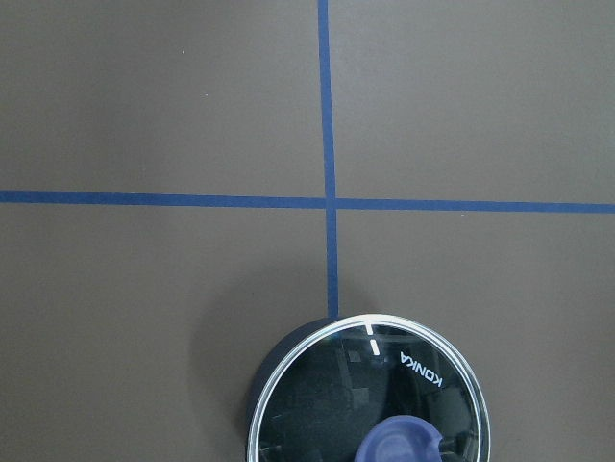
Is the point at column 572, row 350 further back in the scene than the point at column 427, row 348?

yes

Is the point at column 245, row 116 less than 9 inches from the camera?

no

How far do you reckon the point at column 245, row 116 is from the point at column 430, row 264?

My estimate is 8.6 inches.

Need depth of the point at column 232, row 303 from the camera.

Looks like 15.0 inches.

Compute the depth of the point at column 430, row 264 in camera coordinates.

Roughly 16.7 inches from the viewpoint.

